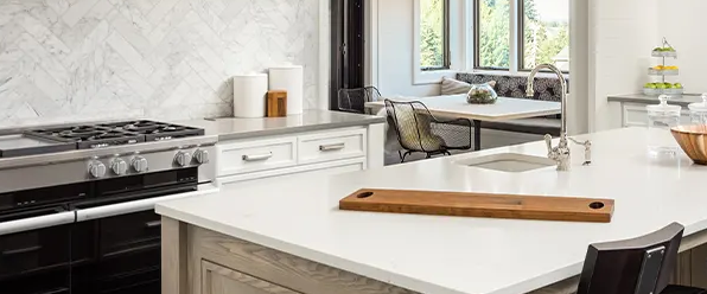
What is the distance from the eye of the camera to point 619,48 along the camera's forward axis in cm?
618

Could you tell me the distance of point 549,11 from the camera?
8.78 meters

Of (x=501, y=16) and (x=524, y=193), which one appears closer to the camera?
(x=524, y=193)

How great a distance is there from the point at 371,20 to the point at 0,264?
204 inches

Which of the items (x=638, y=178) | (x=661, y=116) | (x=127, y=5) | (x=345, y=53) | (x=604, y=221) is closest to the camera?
(x=604, y=221)

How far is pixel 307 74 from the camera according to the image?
535cm

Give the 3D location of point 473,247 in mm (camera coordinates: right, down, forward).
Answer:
(275, 228, 2063)

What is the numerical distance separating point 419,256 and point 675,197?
40.8 inches

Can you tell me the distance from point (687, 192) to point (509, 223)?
738 mm

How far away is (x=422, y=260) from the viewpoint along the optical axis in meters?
1.96

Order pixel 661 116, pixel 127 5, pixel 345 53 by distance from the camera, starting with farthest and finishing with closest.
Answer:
pixel 345 53
pixel 127 5
pixel 661 116

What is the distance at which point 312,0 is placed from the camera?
5299mm

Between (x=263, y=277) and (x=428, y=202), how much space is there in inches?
19.1

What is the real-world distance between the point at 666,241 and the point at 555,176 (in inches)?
42.1

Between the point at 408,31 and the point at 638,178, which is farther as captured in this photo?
the point at 408,31

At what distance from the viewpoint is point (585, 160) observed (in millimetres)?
3281

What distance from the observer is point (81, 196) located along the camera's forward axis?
3746 mm

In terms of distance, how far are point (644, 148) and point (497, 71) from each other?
5392 millimetres

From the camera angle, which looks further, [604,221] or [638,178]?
[638,178]

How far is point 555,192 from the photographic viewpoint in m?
2.68

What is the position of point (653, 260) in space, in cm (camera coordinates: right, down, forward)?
(64, 24, 192)

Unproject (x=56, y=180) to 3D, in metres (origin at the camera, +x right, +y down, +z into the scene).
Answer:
(-1.15, 0.13, 3.65)

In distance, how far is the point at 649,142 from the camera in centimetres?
386
